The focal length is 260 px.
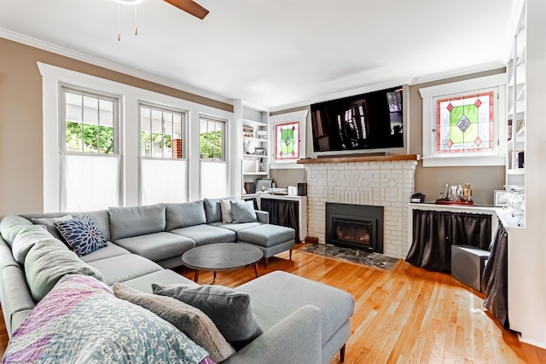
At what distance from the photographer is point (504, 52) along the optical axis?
9.73 feet

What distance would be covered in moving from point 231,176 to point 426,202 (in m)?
3.27

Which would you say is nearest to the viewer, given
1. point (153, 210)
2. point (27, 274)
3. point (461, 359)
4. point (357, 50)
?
point (27, 274)

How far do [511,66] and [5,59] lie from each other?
5444 mm

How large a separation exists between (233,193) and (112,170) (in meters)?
2.07

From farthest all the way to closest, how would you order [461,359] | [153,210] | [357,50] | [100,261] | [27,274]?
1. [153,210]
2. [357,50]
3. [100,261]
4. [461,359]
5. [27,274]

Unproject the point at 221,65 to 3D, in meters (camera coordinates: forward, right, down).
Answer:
(3.37, -0.67, -1.52)

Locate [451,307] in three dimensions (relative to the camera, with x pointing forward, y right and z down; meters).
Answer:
(2.46, 1.69, 1.19)

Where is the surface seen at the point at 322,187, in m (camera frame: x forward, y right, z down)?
(4.65, 0.88, 0.11)

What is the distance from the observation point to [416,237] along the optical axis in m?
3.54

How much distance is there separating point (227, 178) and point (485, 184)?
397cm

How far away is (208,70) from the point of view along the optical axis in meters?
3.55

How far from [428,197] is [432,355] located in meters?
2.54

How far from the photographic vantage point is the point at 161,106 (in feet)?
13.1

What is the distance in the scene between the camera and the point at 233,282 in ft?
9.83

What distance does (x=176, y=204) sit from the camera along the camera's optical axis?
12.5 feet

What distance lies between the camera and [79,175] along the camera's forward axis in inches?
126

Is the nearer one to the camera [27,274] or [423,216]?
[27,274]

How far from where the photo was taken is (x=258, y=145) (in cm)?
561

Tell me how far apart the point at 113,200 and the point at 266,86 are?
9.23ft

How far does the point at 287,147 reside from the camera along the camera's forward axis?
17.7ft

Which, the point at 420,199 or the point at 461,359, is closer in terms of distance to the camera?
the point at 461,359

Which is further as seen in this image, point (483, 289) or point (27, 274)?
point (483, 289)
